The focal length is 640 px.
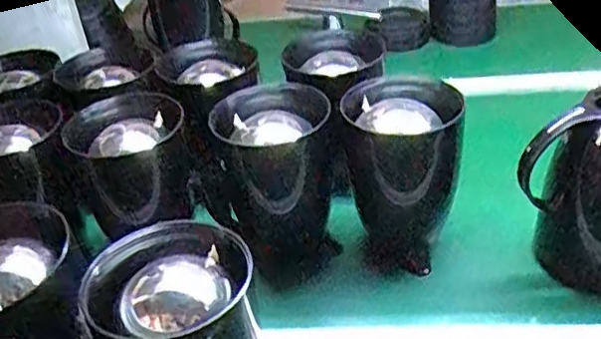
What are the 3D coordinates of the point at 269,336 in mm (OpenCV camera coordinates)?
(-33, 174, 662)

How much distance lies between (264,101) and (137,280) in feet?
0.99

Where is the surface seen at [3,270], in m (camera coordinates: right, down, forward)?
(-0.248, 0.084, 0.532)

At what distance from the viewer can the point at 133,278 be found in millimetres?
510

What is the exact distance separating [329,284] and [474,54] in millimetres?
712

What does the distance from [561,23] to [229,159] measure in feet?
3.05

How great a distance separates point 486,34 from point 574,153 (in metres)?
0.67

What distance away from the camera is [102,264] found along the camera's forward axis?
51.5 cm

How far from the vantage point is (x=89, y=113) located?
72.5 cm

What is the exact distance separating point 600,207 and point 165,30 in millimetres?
720

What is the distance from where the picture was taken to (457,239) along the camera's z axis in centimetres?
76.2

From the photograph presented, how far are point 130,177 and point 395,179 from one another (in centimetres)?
30.1

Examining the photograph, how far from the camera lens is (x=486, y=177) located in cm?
79.5

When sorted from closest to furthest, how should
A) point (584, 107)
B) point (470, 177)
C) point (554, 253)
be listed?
point (584, 107)
point (554, 253)
point (470, 177)

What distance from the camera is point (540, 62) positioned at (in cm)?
133.3

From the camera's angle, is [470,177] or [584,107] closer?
[584,107]

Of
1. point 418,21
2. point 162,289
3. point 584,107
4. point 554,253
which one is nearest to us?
point 162,289

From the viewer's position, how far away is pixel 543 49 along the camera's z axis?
52.11 inches

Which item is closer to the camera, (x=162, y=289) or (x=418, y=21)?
(x=162, y=289)

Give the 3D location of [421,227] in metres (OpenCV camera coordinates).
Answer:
(0.138, 0.066, 0.726)

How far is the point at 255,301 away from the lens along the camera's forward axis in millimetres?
769

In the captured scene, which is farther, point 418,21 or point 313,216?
point 418,21

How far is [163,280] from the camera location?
19.81 inches
